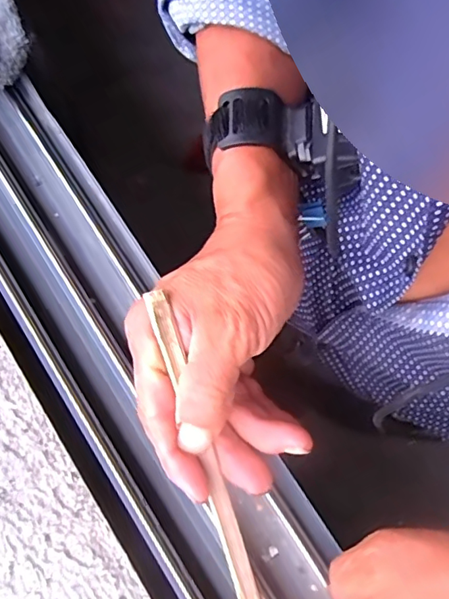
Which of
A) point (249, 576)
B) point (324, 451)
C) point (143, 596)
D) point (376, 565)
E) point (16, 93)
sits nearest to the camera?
point (376, 565)

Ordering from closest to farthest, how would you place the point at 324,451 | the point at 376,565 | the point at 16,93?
the point at 376,565
the point at 16,93
the point at 324,451

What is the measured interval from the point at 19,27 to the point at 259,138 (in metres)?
0.207

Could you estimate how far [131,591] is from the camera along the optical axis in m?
0.305

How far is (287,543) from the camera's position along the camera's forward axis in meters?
0.299

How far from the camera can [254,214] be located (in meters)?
0.266

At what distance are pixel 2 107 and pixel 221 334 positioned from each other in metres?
0.242

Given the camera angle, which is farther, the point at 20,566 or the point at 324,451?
the point at 324,451

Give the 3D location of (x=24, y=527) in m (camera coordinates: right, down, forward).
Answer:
(-0.119, 0.135, 0.312)

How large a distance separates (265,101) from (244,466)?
19.4 centimetres

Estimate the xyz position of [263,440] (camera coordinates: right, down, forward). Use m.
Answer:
(0.019, 0.069, 0.256)

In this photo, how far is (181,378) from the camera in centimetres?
24.5

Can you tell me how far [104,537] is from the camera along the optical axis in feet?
1.024

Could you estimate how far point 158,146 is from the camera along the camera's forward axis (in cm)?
150.4

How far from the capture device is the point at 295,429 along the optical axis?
0.253 meters

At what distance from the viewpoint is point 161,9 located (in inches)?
12.64

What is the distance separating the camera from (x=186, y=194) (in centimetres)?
145.7

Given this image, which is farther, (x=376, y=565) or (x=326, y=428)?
(x=326, y=428)

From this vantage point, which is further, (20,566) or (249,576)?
(20,566)

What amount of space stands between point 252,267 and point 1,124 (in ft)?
0.748

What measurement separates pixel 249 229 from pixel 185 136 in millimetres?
1350

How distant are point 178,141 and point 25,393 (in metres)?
1.301

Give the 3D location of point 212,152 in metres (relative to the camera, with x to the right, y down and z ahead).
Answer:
(-0.007, -0.084, 0.292)
